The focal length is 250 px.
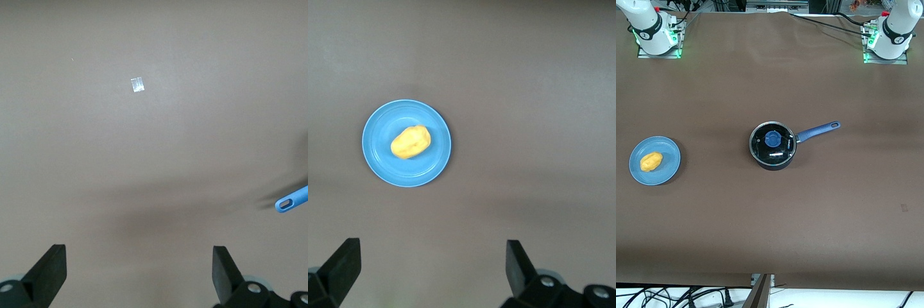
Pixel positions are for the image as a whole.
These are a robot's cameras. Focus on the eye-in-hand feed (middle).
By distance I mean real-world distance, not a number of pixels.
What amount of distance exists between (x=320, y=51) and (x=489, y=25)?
377mm

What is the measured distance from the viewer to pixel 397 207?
1.988ft

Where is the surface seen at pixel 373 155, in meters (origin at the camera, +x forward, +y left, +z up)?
(0.567, 0.206, -0.004)

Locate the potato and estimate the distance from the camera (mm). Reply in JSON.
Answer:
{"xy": [411, 142], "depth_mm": 518}

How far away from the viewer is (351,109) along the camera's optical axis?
55.9 cm

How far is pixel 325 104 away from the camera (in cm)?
55.4

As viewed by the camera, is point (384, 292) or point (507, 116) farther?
point (384, 292)

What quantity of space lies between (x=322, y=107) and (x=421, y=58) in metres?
0.255

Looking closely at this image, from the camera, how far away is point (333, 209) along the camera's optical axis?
1.969ft

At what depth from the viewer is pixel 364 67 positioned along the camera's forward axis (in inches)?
21.40

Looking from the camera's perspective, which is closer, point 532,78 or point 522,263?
point 522,263

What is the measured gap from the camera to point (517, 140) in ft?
1.936

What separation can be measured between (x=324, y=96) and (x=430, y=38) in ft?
0.896

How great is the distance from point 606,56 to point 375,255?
730 millimetres

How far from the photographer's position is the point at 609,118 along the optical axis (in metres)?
0.591

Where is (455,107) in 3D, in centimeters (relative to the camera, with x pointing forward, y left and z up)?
(56.9, 1.6, 10.8)

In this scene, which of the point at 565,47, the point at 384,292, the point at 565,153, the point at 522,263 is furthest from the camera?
the point at 384,292

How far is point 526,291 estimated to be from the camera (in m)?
0.102
